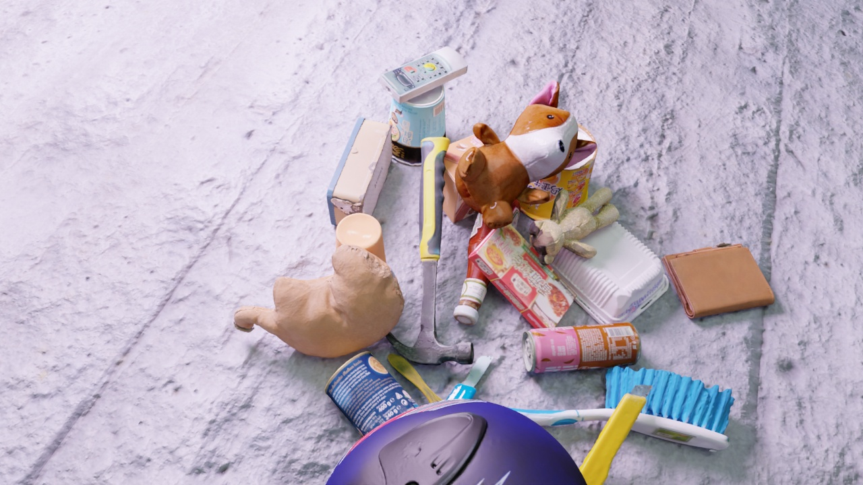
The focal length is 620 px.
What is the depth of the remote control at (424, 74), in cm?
95.0
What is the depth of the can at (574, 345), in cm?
81.9
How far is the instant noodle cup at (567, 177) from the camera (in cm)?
96.1
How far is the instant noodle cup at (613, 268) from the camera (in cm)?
89.9
